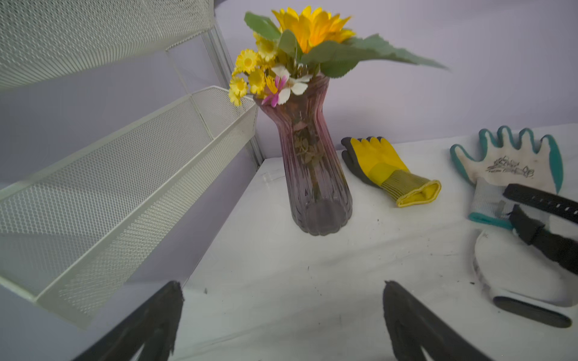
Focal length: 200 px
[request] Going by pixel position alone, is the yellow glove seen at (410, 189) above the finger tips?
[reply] yes
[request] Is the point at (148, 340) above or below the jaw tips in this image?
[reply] below
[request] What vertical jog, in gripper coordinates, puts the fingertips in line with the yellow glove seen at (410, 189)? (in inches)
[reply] 2.6 down
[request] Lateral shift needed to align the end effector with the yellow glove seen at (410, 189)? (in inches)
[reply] 7.5 right
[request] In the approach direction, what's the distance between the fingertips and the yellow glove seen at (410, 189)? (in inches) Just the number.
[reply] 8.0
